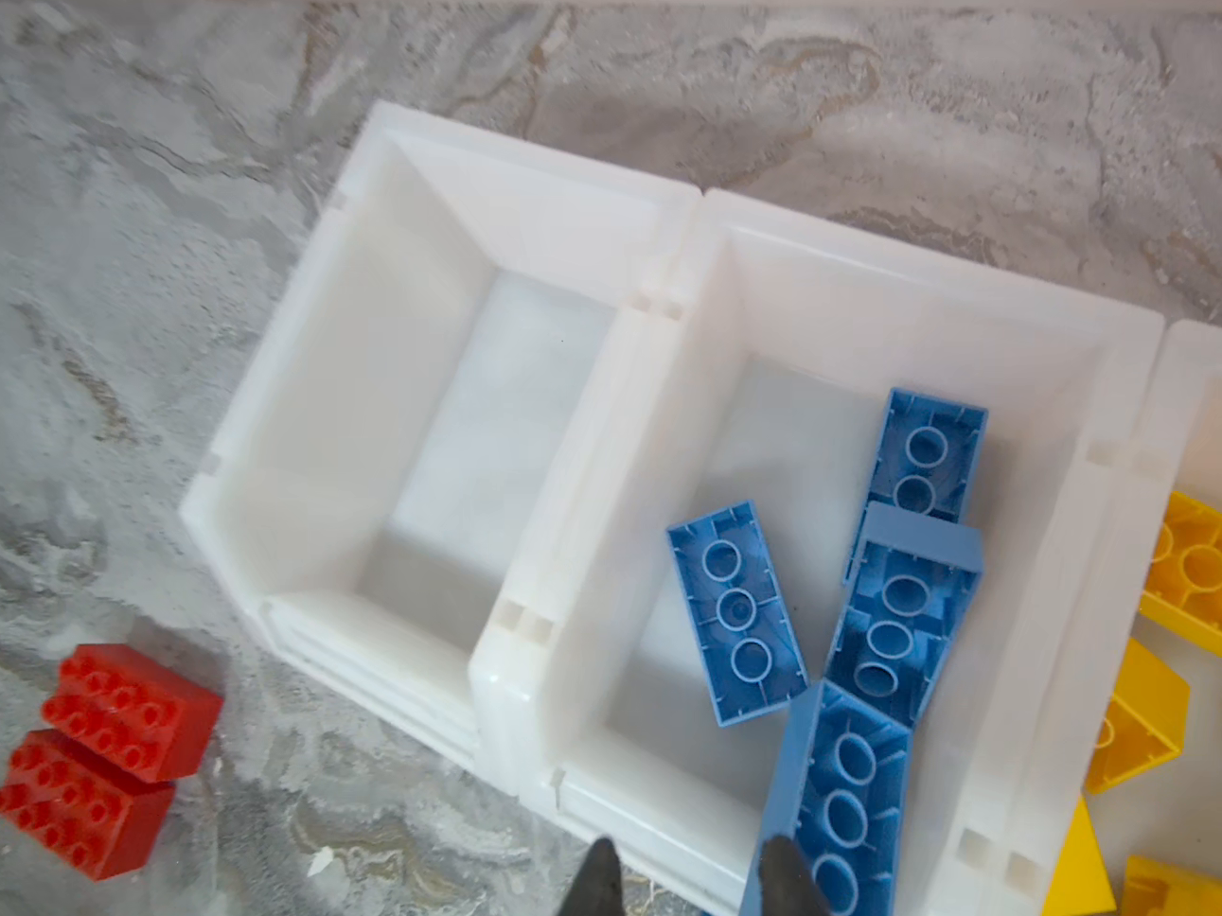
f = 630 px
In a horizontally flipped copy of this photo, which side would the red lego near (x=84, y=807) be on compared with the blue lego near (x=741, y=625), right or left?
Right

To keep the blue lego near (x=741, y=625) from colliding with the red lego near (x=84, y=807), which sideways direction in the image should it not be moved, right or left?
Left

